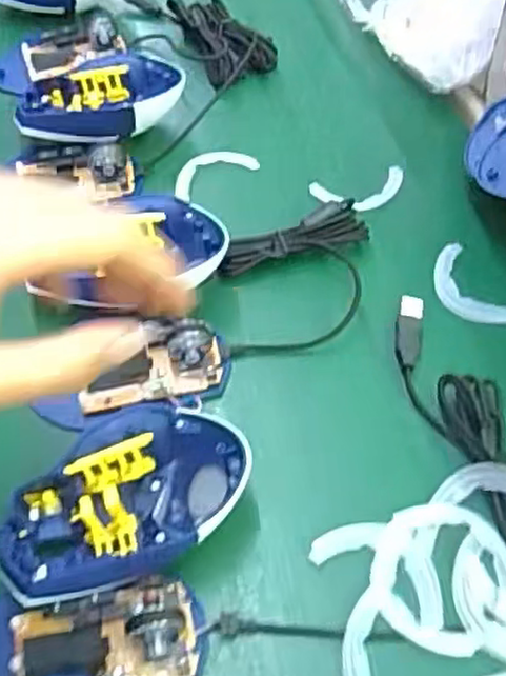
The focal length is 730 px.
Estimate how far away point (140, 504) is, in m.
0.335
